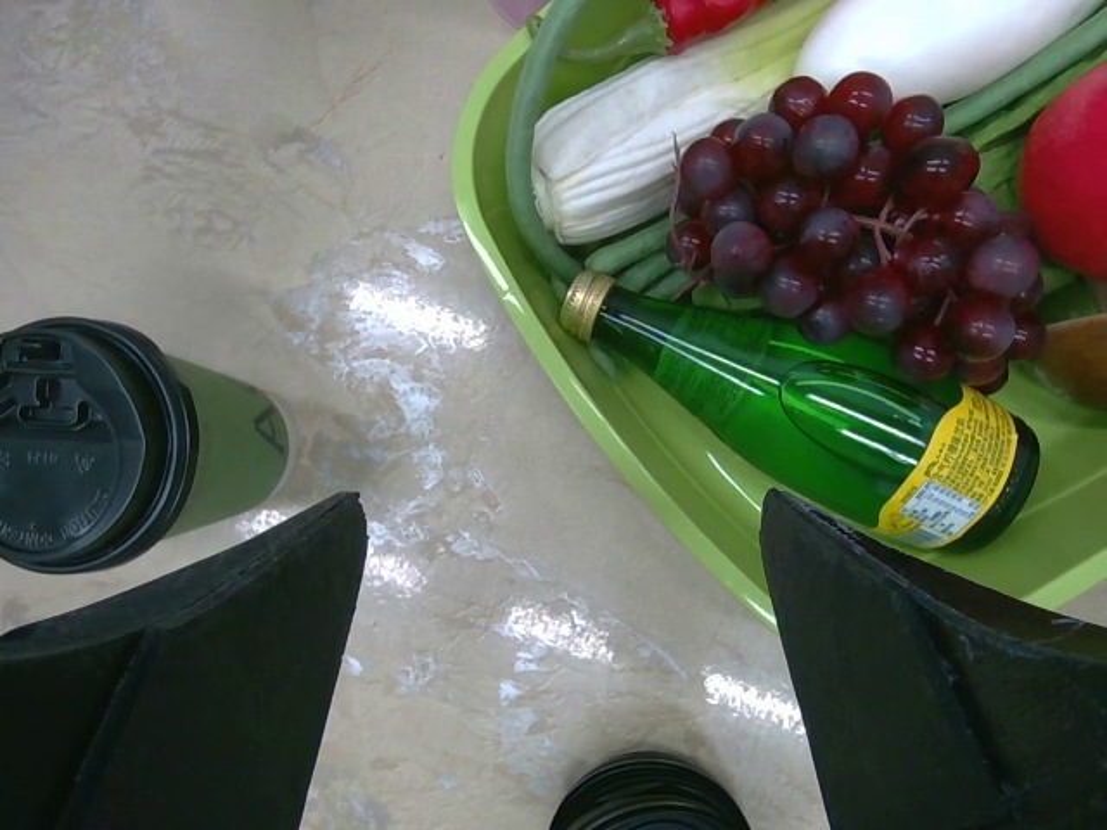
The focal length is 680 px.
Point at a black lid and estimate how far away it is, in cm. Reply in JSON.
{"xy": [97, 415], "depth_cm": 22.4}
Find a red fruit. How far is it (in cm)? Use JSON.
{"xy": [1062, 156], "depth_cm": 22.2}
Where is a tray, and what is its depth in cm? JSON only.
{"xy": [1055, 536], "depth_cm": 24.6}
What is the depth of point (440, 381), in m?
0.332
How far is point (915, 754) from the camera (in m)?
0.083
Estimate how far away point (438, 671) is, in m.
0.327
